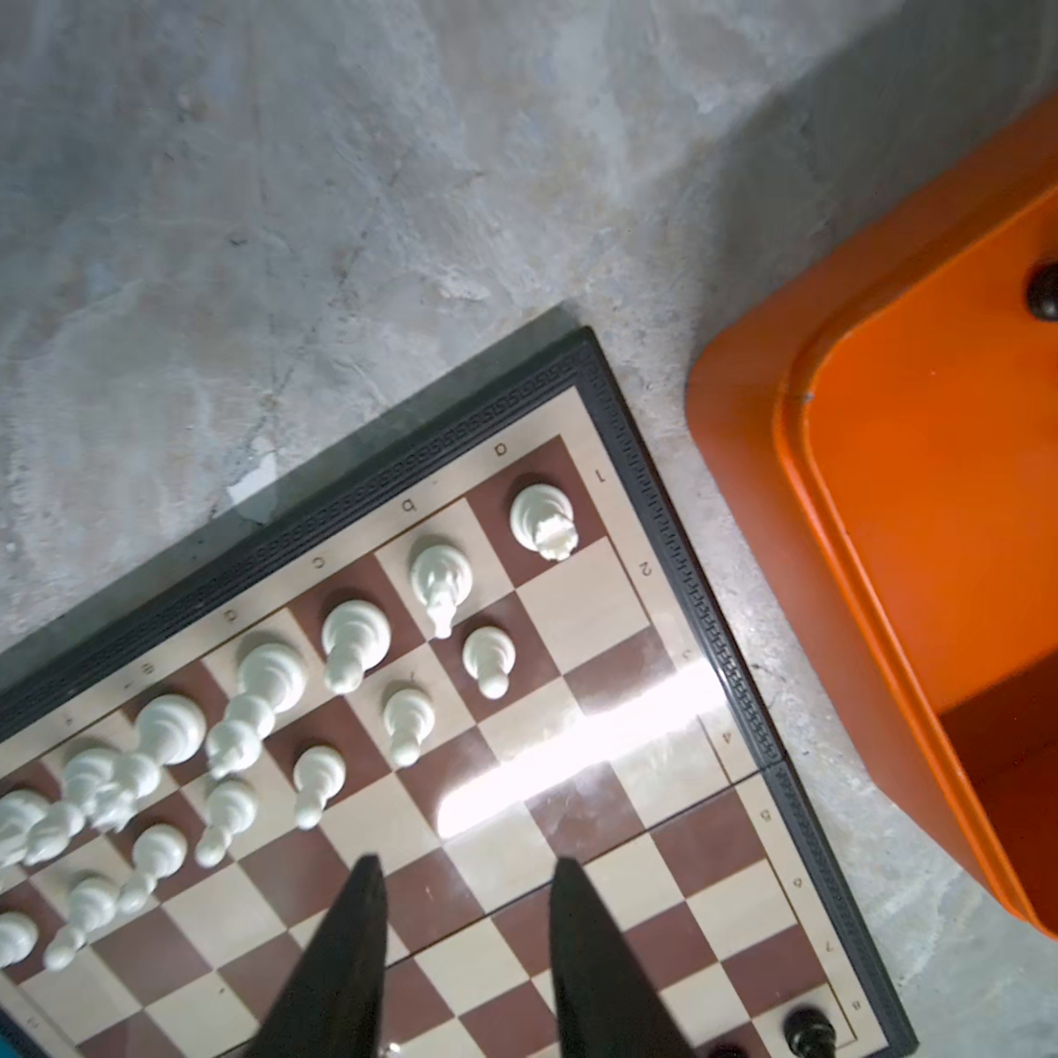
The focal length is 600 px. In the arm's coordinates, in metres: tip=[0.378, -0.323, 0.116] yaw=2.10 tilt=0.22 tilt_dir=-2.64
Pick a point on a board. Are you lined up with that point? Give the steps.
Board: pixel (584, 597)
Where the gripper would land: (457, 644)
Gap right in the image ≈ 0.039 m
Gap up in the image ≈ 0.014 m
Image right, in the arm's axes = (cos(yaw), sin(yaw)) = (cos(2.10), sin(2.10)) = (-0.505, 0.863)
Image up, in the arm's axes = (-sin(yaw), cos(yaw)) = (-0.863, -0.505)
Move = gap right × image right + gap up × image up = 0.039 × (-0.505, 0.863) + 0.014 × (-0.863, -0.505) = (-0.032, 0.027) m
Target = tip + move = (0.378, -0.323) + (-0.032, 0.027) = (0.346, -0.296) m
Distance to move = √((-0.032)² + 0.027²) = 0.042 m
Lined up (within 0.02 m)? 0.042 ≥ 0.02, so no
